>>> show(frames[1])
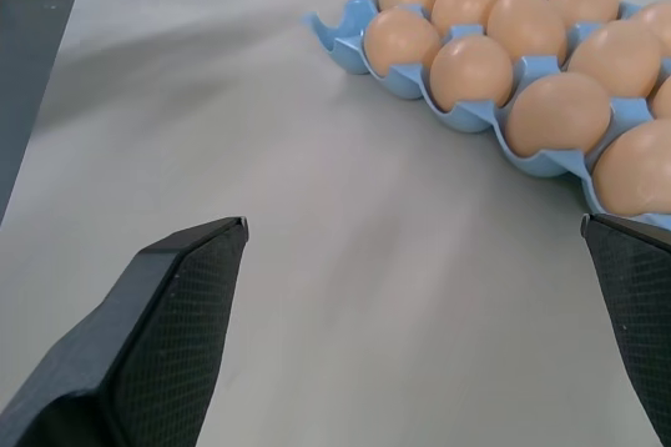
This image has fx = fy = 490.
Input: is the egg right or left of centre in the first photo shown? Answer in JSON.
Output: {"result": "right"}
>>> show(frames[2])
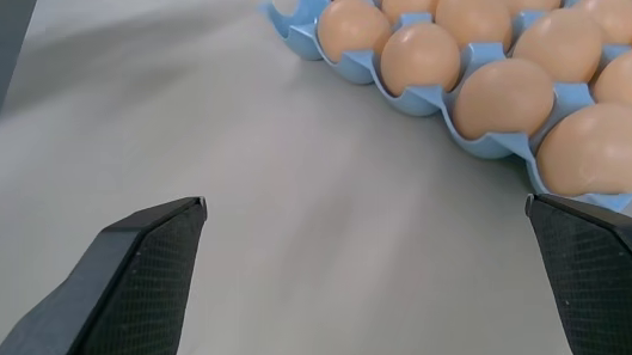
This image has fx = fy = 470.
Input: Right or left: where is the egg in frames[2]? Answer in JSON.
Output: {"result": "right"}
